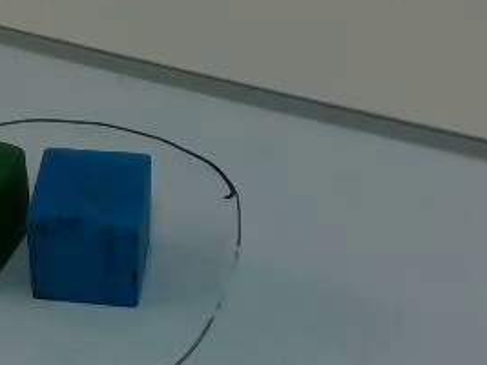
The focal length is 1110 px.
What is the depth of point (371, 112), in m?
0.599
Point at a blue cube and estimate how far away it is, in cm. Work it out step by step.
Location: (90, 201)
Edge pixels: (83, 301), (93, 152)
Apparent span = sqrt((93 - 83)^2 + (301 - 152)^2) = 149 px
True span: about 6.7 cm
Distance from the camera = focal length * true span / apparent span = 1110 * 6.7 / 149 = 49.9 cm
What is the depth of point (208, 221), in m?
0.546
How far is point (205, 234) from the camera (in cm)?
54.0
